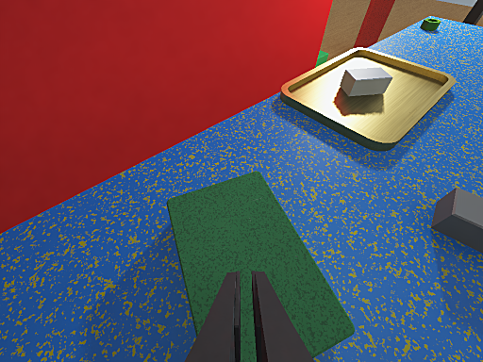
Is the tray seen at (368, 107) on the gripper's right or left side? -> right
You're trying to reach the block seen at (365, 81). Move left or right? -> right
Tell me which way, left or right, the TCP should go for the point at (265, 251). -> right
